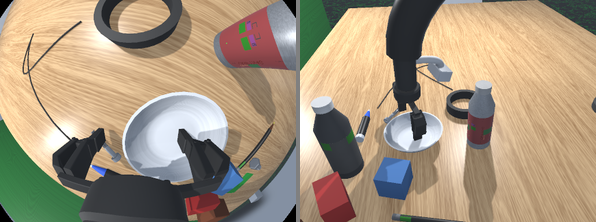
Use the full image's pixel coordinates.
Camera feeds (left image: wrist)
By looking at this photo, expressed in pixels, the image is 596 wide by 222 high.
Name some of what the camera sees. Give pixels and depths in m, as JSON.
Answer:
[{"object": "pen", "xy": [255, 148], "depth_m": 0.133}, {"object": "card", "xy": [245, 178], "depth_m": 0.169}, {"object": "bolt", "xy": [111, 152], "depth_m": 0.143}, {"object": "bowl", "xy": [162, 131], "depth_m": 0.134}, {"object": "block", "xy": [201, 203], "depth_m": 0.147}]

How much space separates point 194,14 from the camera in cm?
8.8

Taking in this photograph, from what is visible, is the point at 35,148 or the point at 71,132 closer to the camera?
the point at 71,132

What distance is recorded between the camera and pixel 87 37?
10.6 centimetres

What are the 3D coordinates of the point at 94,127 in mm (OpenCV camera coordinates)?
(-79, 24, 145)

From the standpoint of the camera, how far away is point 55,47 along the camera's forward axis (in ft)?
0.359

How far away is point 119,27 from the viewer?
101 millimetres

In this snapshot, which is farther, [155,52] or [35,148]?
[35,148]

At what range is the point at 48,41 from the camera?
0.346ft

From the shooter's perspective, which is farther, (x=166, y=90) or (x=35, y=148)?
(x=35, y=148)

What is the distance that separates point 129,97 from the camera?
12.8cm

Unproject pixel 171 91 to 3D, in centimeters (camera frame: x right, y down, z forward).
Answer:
(2.7, -2.2, 12.2)

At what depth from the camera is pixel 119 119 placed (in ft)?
0.450

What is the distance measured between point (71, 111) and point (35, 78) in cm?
13.0

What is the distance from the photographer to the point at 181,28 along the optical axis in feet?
0.319

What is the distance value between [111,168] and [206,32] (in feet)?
0.822

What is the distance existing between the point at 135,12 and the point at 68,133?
0.701 ft

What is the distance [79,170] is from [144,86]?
10.7cm
